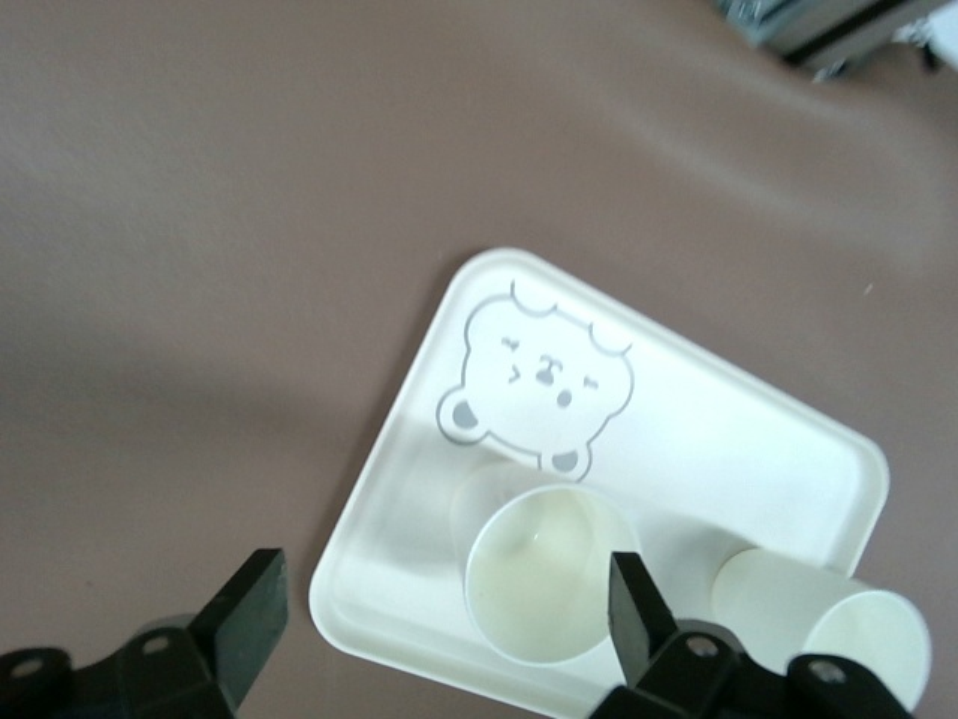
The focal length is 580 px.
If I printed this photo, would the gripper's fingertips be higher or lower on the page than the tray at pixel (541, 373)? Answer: Lower
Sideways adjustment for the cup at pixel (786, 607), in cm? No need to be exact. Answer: 16 to the right
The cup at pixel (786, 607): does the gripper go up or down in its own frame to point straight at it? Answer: down
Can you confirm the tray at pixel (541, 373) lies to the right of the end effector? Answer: Yep
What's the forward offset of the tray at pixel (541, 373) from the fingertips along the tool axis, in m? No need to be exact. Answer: 0.15
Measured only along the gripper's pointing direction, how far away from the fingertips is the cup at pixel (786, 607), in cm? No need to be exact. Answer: 11
